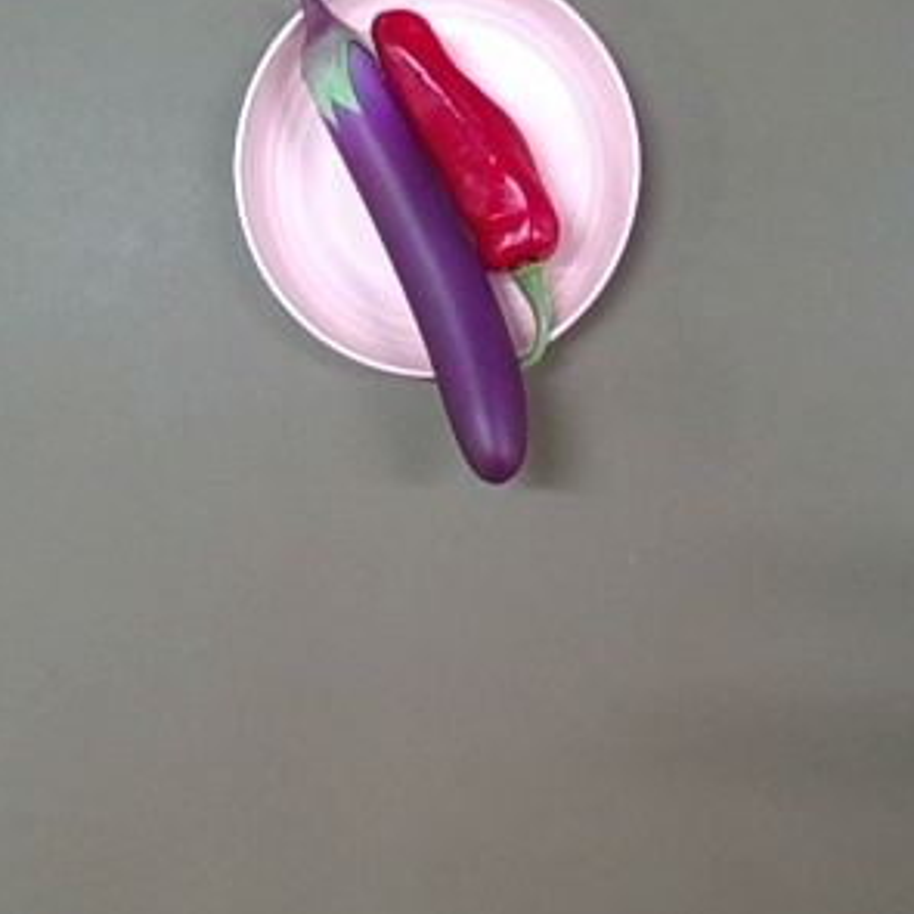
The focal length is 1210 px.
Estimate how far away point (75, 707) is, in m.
0.671
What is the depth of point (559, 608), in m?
0.645
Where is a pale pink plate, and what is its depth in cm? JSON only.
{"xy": [571, 85], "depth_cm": 58.4}
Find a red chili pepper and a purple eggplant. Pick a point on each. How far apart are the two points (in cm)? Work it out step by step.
Red chili pepper: at (469, 134), depth ≈ 55.9 cm
Purple eggplant: at (419, 243), depth ≈ 55.5 cm
Offset across the image ≈ 5.7 cm
Depth offset = 55.9 − 55.5 = 0.4 cm
Straight-line distance = √(offset across the image² + depth offset²) = √(5.7² + 0.4²) = 5.7 cm
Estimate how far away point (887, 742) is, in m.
0.648
